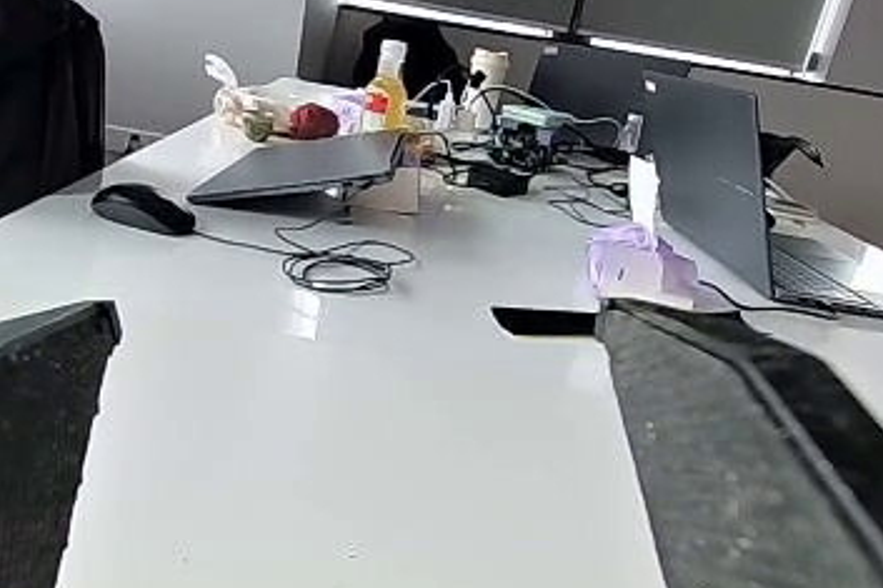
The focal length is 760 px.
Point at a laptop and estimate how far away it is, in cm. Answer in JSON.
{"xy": [298, 176], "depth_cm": 87.2}
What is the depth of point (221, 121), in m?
1.328
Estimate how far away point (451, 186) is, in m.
1.145
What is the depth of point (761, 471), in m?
0.064
